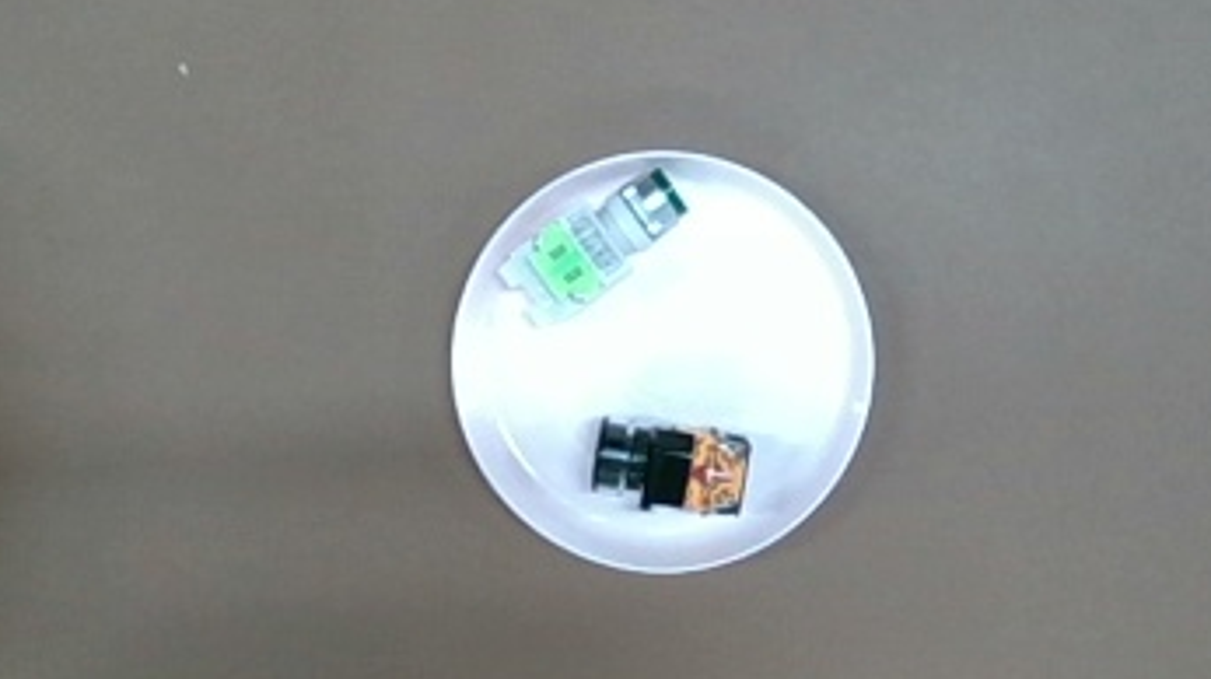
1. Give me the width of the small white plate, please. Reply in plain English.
I'd say 18.4 cm.
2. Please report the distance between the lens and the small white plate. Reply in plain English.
60.4 cm from the camera.
